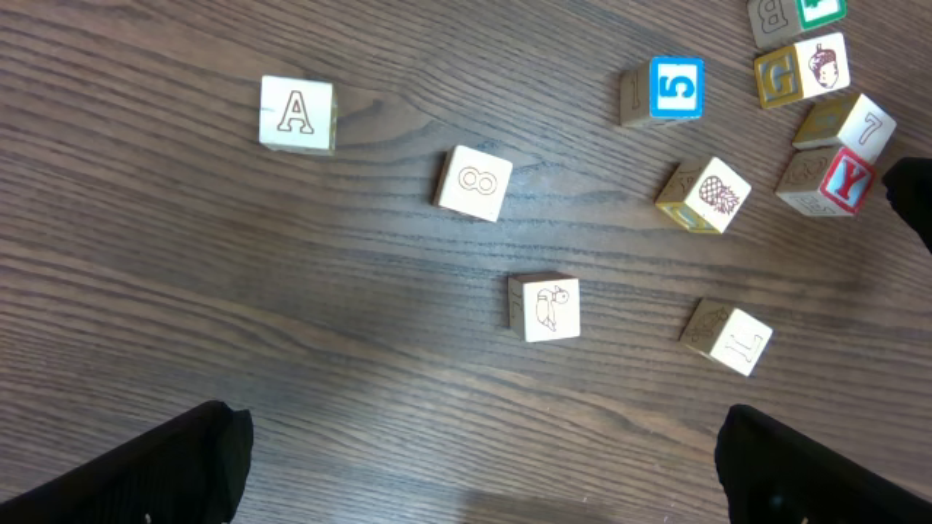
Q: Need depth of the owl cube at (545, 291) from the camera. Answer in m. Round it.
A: 0.24
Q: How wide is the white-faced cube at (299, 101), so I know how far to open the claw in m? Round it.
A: 0.03
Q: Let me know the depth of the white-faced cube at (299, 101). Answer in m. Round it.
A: 0.21
